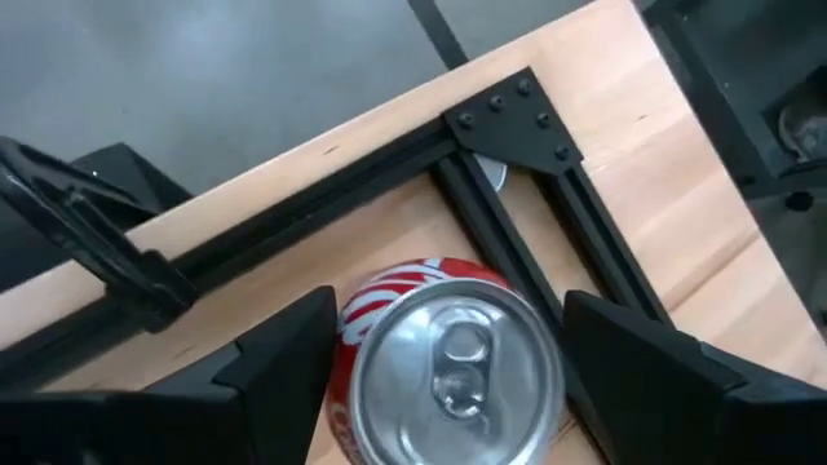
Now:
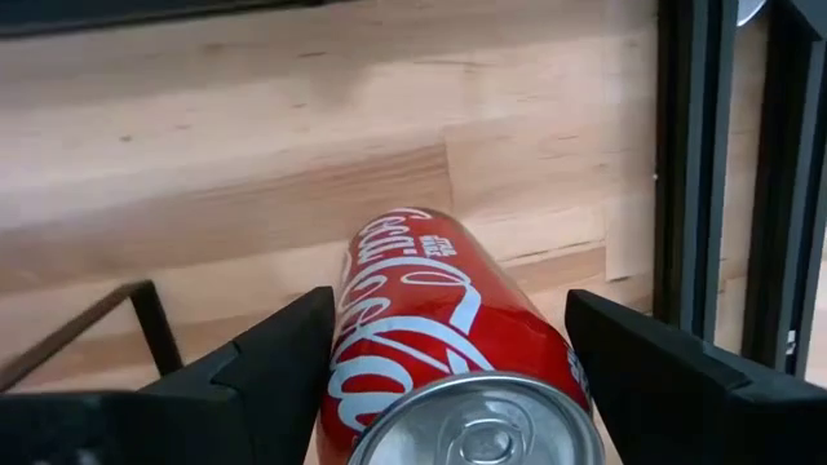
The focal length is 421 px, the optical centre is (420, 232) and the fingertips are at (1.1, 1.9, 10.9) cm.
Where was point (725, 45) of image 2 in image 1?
[493, 202]
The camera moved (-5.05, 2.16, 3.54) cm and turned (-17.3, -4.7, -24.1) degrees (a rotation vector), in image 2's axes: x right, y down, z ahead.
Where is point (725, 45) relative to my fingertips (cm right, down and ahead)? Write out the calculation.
Match in image 1: (493, 202)
Lens distortion: small
Corrected for the turn = (493, 202) rotated by (17.3, 4.7, 24.1) degrees = (568, 113)
Shift in x = 568 - 725 = -157 px
Pixels from centre = 568 - 420 = 148 px
Depth = (focal length * move right - pixels from centre * move ahead) / shift = (421 * (-5.05) - 148 * 3.54) / (-157) = (-2126.05 - 523.92) / (-157) = -2649.97 / (-157) = 16.9 cm
Right of the camera: about 12.4 cm
Down from the camera: about -7.6 cm
From the fingertips = (right, down, depth) - fingertips = (12.4, -7.6, 16.9) - (1.1, 1.9, 10.9) = (11.3, -9.5, 6.0) cm
Would the fingertips close on that exact spot? no
